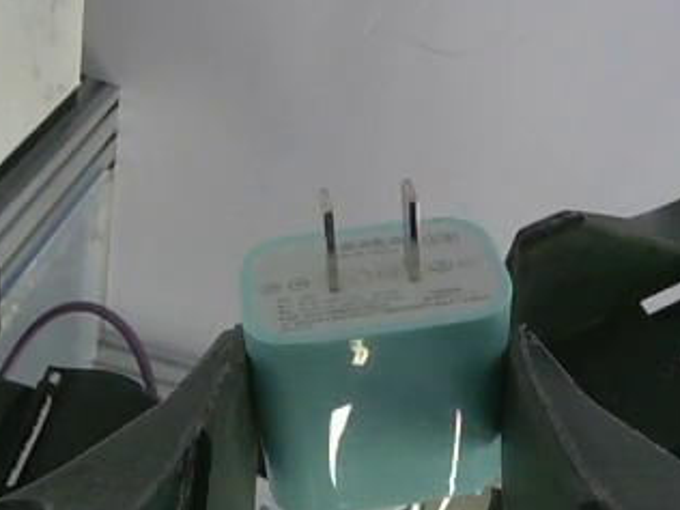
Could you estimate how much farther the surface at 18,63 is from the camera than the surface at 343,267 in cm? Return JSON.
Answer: {"result_cm": 36.4}
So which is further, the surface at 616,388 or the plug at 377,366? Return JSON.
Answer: {"result": "surface at 616,388"}
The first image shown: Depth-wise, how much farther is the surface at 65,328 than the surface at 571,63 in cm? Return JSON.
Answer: {"result_cm": 13.6}
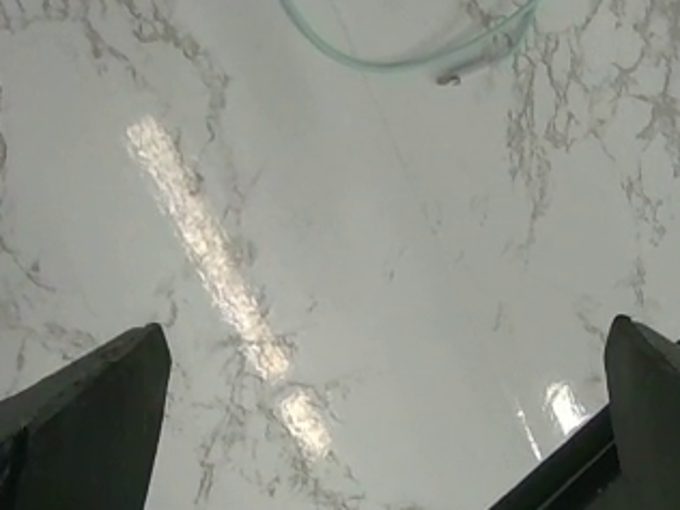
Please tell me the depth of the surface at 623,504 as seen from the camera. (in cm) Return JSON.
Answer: {"result_cm": 42.6}
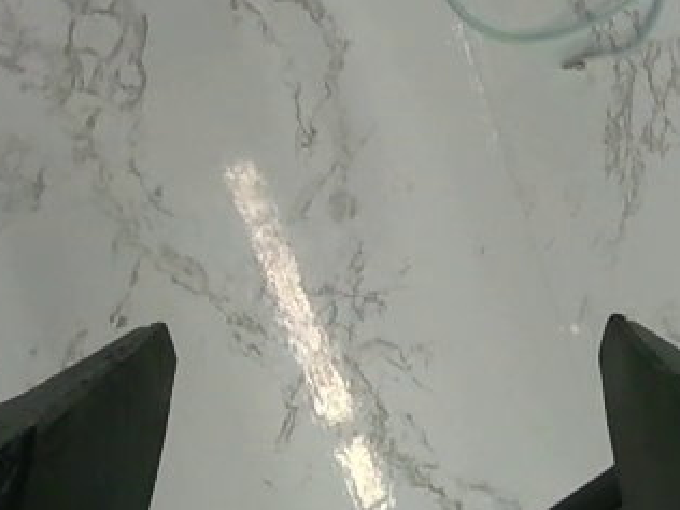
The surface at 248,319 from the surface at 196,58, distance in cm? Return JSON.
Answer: {"result_cm": 9.8}
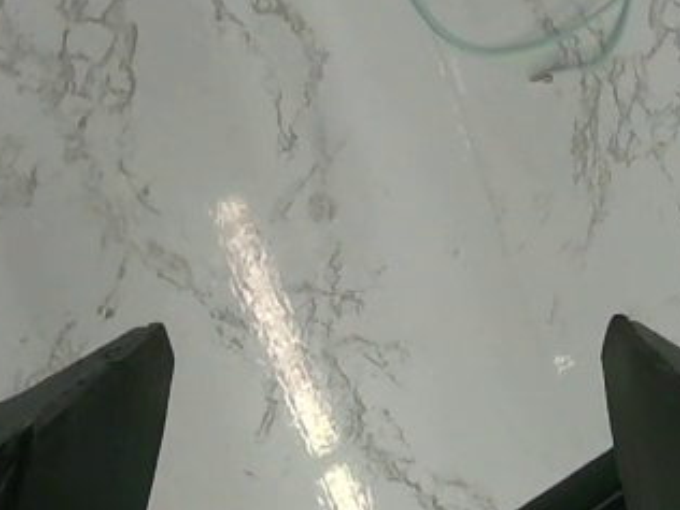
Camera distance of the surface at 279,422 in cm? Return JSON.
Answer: {"result_cm": 34.6}
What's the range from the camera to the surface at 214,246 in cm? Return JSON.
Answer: {"result_cm": 33.4}
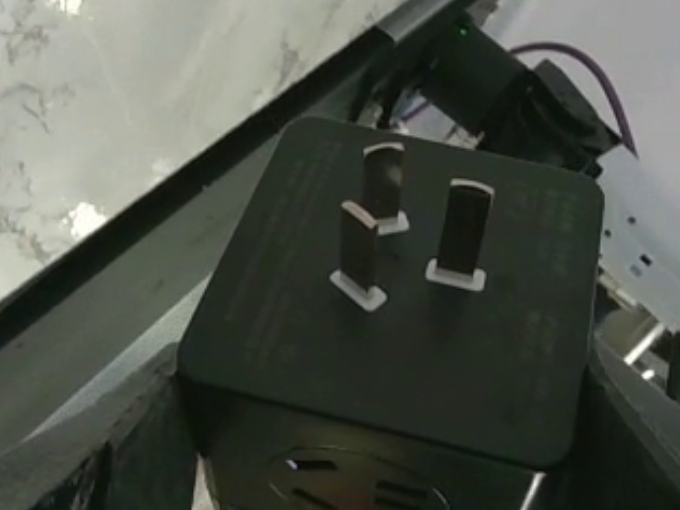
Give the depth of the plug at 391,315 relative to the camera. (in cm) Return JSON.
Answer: {"result_cm": 12.4}
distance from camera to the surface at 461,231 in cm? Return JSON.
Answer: {"result_cm": 12.2}
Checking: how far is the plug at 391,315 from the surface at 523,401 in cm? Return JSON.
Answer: {"result_cm": 2.3}
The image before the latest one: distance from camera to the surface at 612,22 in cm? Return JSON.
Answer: {"result_cm": 40.8}
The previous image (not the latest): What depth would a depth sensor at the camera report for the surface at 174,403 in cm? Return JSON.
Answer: {"result_cm": 33.0}
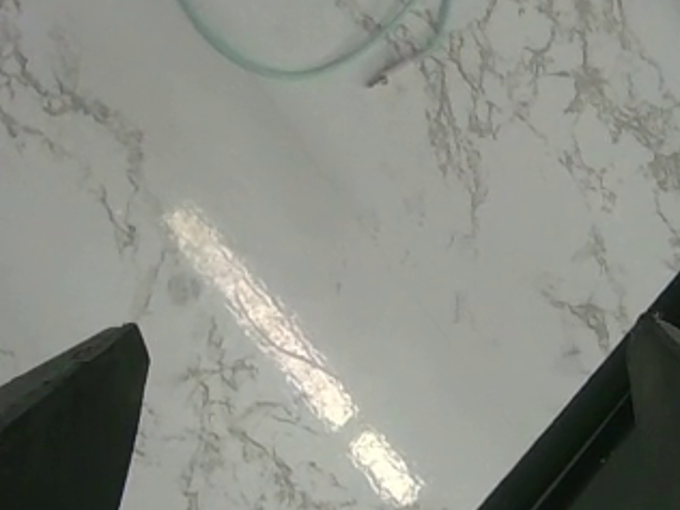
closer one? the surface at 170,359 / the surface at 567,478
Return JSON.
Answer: {"result": "surface at 170,359"}
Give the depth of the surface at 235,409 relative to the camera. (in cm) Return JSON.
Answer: {"result_cm": 34.7}
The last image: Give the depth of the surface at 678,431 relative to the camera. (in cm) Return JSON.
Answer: {"result_cm": 12.1}
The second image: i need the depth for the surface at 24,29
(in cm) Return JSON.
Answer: {"result_cm": 27.5}
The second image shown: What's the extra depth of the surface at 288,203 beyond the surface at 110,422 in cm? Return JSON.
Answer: {"result_cm": 20.3}
